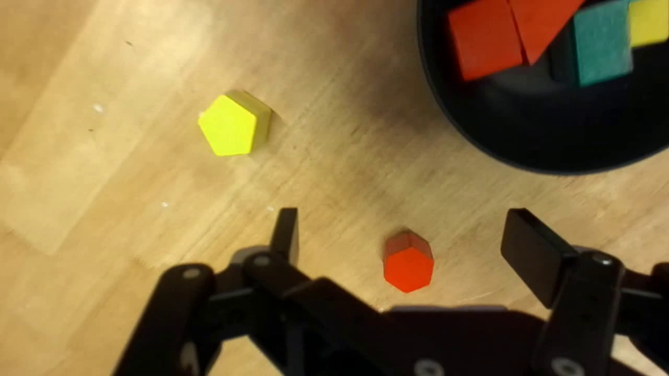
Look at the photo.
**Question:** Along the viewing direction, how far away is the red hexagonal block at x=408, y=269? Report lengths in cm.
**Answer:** approx. 28.4 centimetres

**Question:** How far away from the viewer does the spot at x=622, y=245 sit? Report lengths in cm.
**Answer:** approx. 29.2 centimetres

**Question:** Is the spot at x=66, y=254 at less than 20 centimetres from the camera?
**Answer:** no

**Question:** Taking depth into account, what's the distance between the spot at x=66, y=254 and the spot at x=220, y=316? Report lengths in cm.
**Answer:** approx. 32.0 centimetres

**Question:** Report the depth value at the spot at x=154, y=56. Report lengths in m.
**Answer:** approx. 0.284 metres

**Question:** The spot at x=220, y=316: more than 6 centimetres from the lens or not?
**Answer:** yes

